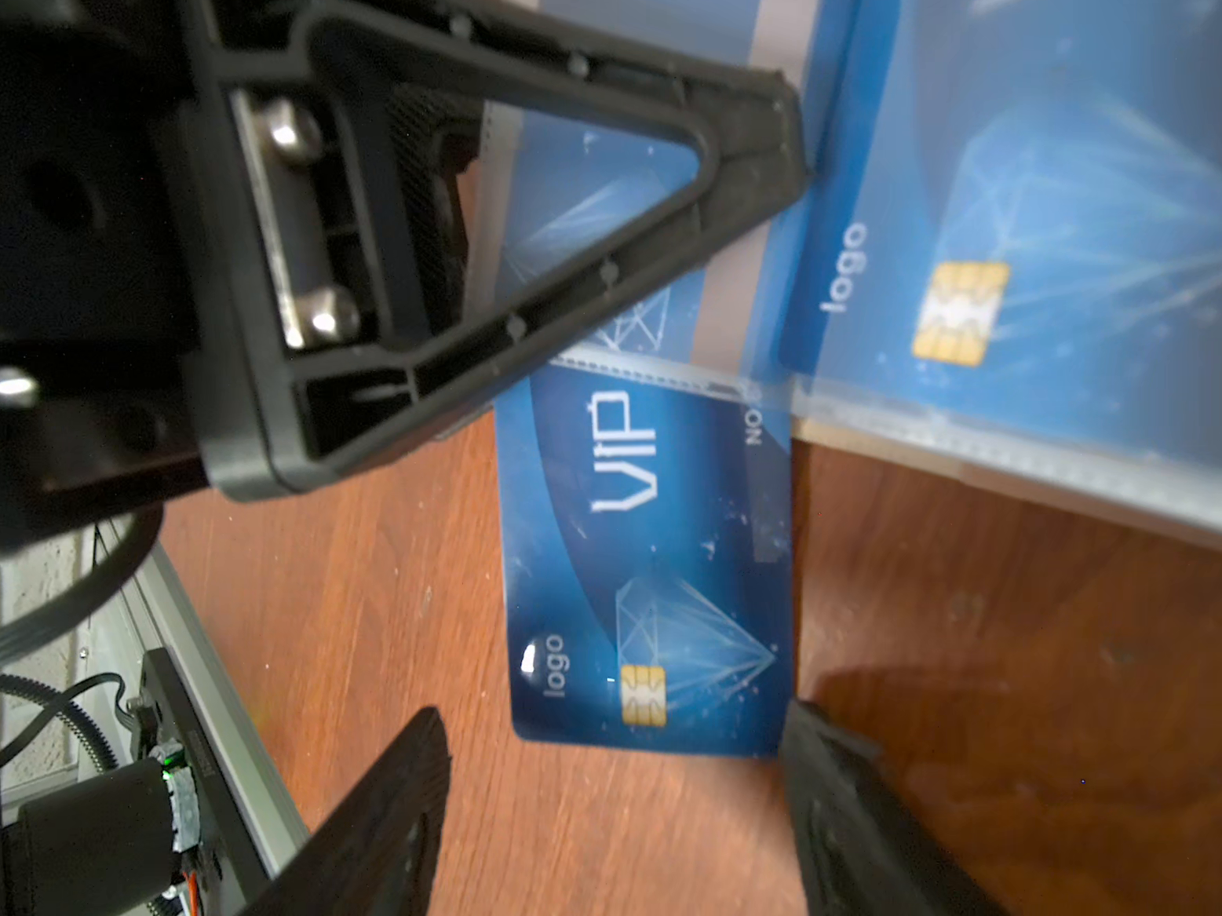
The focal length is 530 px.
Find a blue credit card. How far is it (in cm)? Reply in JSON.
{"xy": [643, 476], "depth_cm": 10.0}
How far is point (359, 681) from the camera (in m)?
0.185
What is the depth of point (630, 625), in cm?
10.3
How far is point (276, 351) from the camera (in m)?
0.073
